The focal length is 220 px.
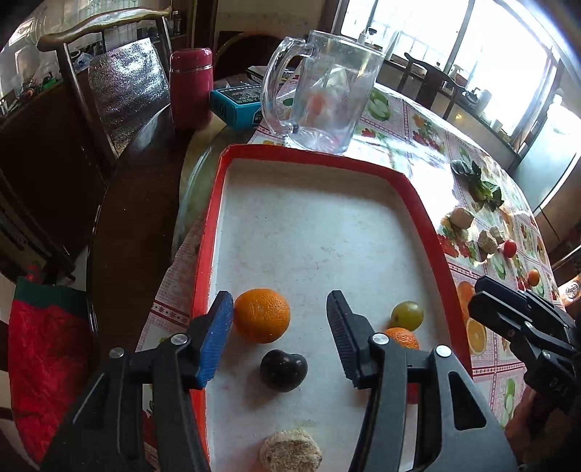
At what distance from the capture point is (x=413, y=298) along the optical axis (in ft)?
0.555

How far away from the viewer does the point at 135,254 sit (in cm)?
18.2

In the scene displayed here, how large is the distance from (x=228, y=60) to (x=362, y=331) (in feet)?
6.087

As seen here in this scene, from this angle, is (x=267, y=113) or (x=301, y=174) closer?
(x=267, y=113)

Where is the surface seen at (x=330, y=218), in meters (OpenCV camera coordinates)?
(0.047, -0.019, 0.202)

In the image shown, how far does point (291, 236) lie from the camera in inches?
7.25

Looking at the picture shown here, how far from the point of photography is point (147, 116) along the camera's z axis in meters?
0.437

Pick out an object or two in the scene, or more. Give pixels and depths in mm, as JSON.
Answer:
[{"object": "green grape", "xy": [407, 315], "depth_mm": 140}, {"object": "dark plum", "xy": [283, 370], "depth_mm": 108}]

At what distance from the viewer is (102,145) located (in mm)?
358

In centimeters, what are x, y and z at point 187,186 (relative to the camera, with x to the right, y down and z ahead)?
(-9.2, -5.2, 20.8)

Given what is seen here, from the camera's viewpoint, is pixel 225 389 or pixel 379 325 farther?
pixel 379 325

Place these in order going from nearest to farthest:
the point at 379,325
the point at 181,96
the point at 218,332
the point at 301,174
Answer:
the point at 218,332 < the point at 379,325 < the point at 301,174 < the point at 181,96

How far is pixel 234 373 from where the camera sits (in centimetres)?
12.0

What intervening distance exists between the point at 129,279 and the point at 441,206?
39.2cm

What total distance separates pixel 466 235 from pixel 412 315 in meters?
0.207

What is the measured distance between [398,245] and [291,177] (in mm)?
128

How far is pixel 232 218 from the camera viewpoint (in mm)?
183

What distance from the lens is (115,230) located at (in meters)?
0.192
